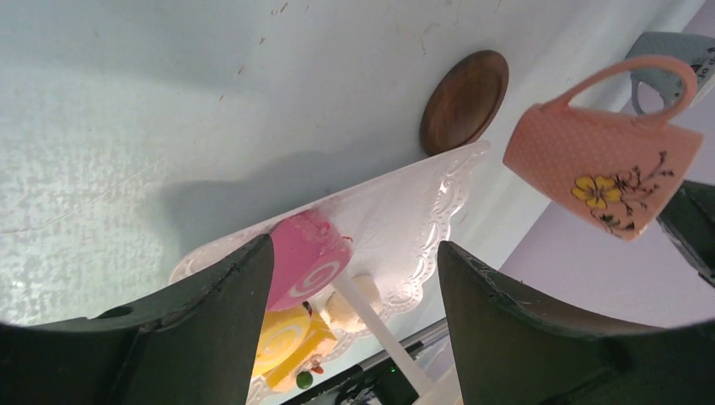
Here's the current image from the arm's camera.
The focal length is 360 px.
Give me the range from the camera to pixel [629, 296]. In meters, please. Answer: Roughly 0.640 meters from the viewpoint.
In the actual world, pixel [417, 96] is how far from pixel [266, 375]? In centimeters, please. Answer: Estimated: 25.9 centimeters.
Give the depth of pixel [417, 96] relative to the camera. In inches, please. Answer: 9.5 inches from the camera.
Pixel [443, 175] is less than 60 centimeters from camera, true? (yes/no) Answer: yes
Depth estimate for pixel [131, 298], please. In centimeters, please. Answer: The depth is 19.6 centimeters.
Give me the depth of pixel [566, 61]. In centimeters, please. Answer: It's 34.8 centimeters away.
